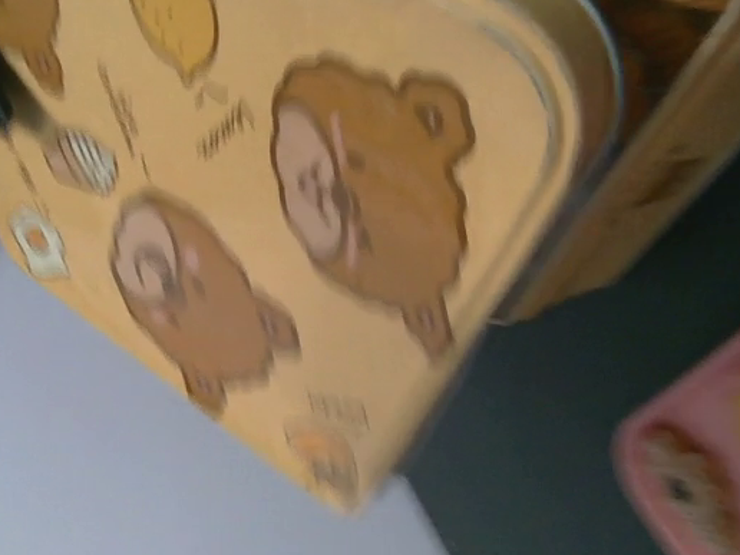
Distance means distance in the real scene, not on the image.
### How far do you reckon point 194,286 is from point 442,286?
Roughly 8.5 centimeters.

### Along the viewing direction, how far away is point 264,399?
Around 19.4 centimeters.

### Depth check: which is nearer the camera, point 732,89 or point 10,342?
The nearer one is point 732,89.

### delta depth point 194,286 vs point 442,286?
by 5.3 centimeters

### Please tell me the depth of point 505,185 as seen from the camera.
That's 10.9 centimeters.

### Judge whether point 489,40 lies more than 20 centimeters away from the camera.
no

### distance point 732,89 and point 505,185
~10.7 centimeters

